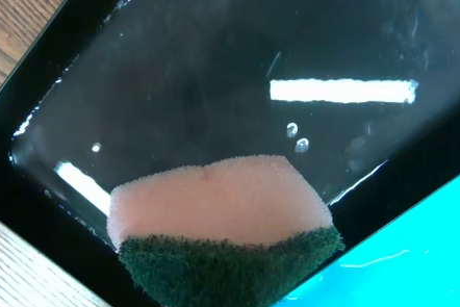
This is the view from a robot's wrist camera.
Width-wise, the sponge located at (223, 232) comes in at 0.047 m.
